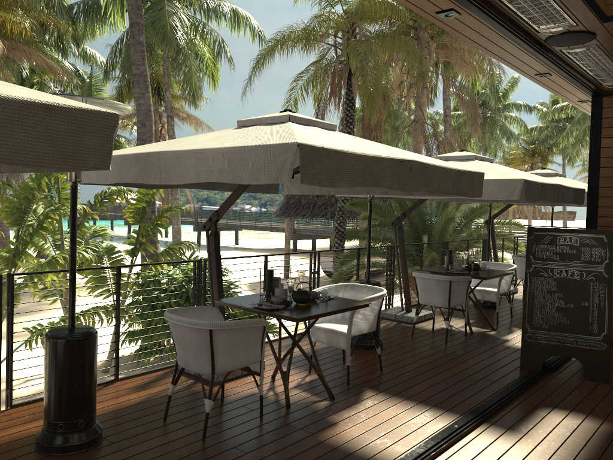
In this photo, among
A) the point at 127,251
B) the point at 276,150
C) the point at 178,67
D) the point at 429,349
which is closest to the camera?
the point at 276,150

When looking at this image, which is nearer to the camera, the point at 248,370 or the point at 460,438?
the point at 460,438

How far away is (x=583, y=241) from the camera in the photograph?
5214mm

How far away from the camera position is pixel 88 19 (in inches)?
867

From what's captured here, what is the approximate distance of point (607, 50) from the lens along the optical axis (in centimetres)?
462

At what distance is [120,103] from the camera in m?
3.20

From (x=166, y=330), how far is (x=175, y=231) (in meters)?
14.0

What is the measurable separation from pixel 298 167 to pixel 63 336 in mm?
2096

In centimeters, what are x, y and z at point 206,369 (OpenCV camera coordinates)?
(-66, 99, 352)

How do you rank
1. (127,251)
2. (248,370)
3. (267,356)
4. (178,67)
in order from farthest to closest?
(178,67) > (127,251) > (267,356) > (248,370)

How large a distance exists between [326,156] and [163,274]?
382 inches

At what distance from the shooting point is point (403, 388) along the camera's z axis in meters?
4.56

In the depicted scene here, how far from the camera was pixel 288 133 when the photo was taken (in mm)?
3166

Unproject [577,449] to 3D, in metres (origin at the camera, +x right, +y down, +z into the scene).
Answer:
(1.78, 1.51, 3.49)

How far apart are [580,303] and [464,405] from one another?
1.76 m

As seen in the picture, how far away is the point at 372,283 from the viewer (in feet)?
19.0

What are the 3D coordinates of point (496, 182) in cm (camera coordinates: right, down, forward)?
(195, -38, 544)

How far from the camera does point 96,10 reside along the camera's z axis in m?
20.9

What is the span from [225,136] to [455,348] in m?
3.72

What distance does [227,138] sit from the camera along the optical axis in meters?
3.61

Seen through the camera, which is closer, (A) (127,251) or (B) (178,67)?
(A) (127,251)

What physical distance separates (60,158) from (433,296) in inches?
201

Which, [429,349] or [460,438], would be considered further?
[429,349]
